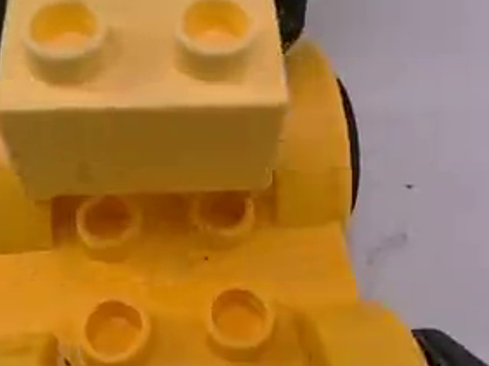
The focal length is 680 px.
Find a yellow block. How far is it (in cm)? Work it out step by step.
Position in the image: (141, 75)
Edges: (1, 50), (280, 45)
Apparent size = √((280 - 1)² + (50 - 45)²) = 279 px
Real size ≈ 3.2 cm
Depth = focal length · real size / apparent size = 680 · 3.2 / 279 = 7.8 cm
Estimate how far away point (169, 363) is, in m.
0.085
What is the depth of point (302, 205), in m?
0.098
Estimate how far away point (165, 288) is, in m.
0.091
